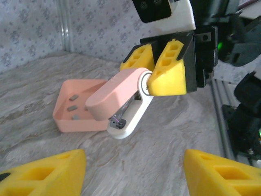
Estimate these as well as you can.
pixel (24, 40) depth (from camera): 612mm.
pixel (216, 30) depth from viewpoint: 175mm.
estimated 3D distance, the salmon-pink tray at (61, 122) to the stapler at (118, 96): 263mm.
